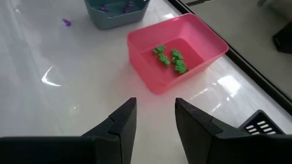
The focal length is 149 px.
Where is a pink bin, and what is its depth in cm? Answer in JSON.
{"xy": [182, 50], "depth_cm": 37.0}
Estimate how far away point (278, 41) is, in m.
1.79
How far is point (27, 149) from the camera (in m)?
0.04
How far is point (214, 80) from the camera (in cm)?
34.2
